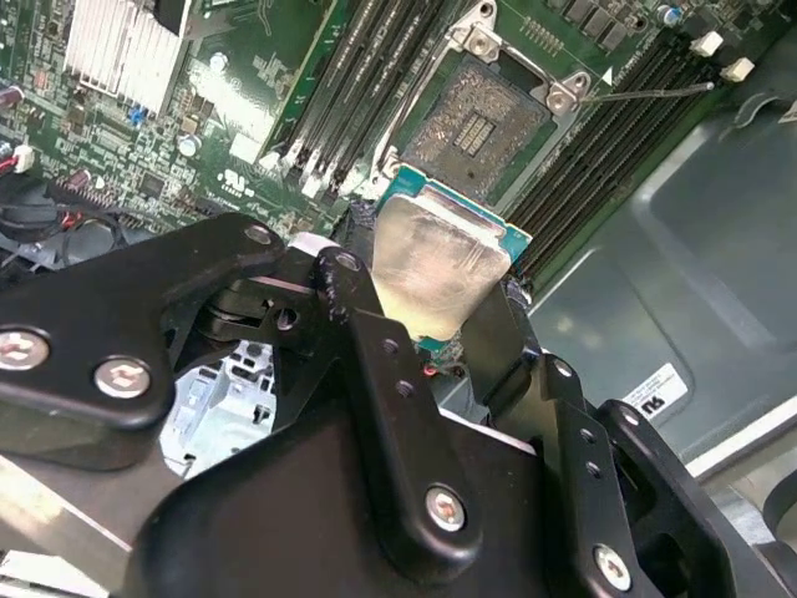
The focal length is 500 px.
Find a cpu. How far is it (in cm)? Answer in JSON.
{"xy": [442, 256], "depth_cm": 14.4}
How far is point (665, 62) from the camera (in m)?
0.22
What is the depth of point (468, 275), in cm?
14.8
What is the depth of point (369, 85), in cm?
23.2
